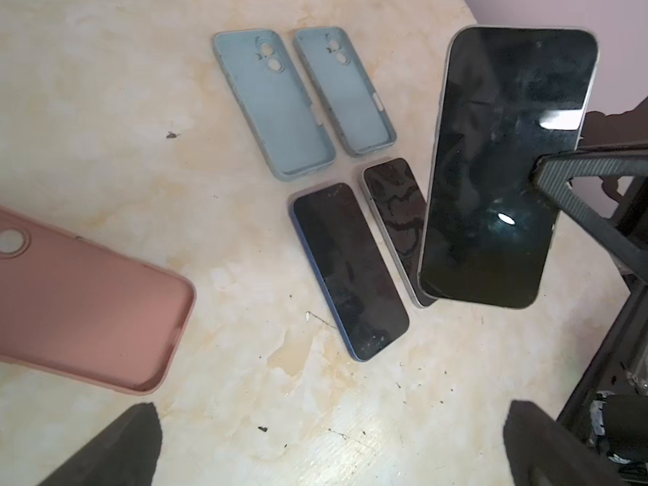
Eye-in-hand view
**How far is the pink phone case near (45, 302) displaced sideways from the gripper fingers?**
left: 17.7 cm

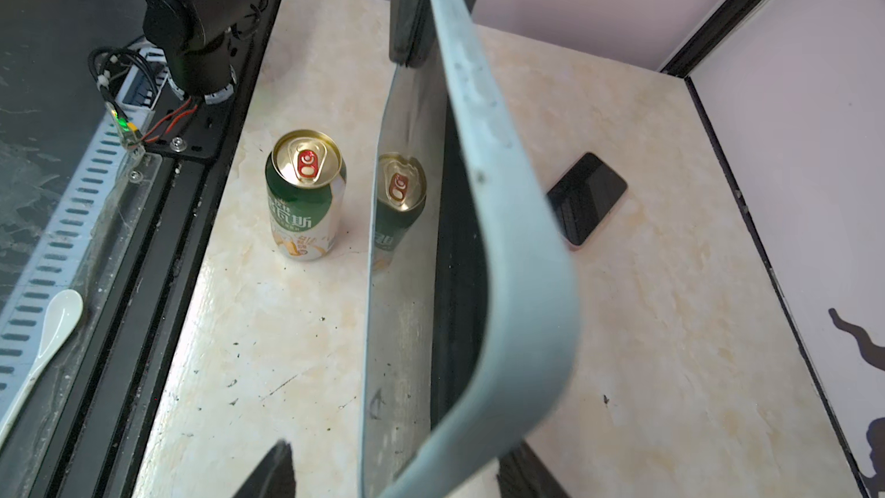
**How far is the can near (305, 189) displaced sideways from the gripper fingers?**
left: 7.3 cm

